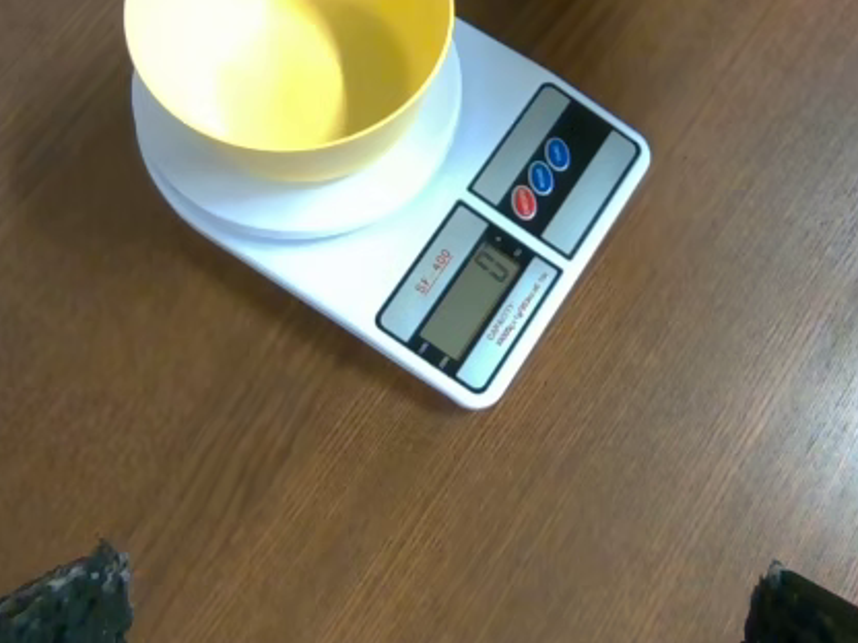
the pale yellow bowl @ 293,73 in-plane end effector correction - left: 6.6 centimetres; up: 5.8 centimetres
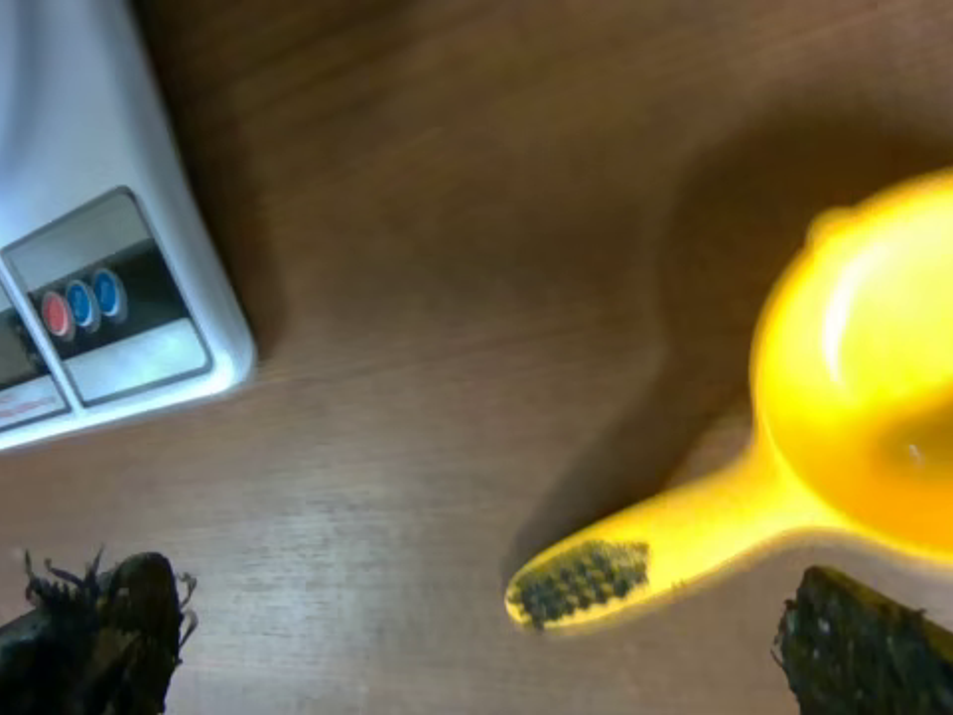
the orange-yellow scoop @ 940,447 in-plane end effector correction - right: 8.5 centimetres; up: 0.5 centimetres
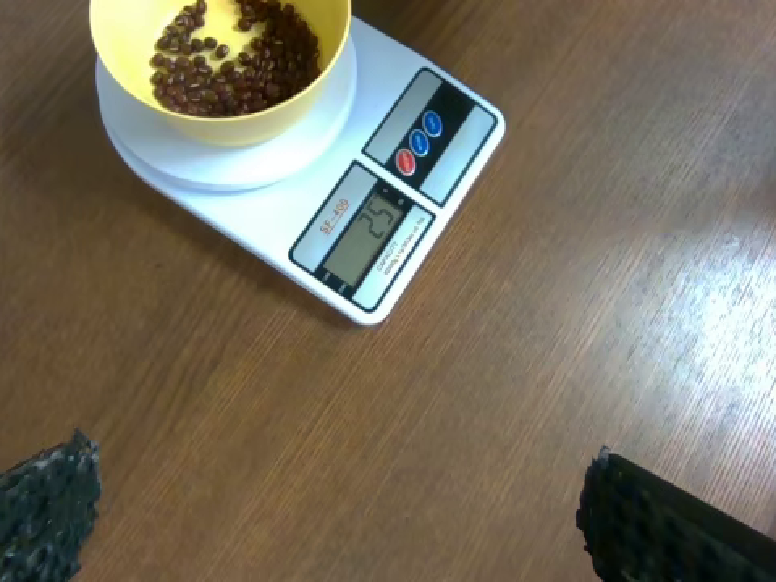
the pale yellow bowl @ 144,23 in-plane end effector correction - left: 10.3 centimetres; up: 7.8 centimetres
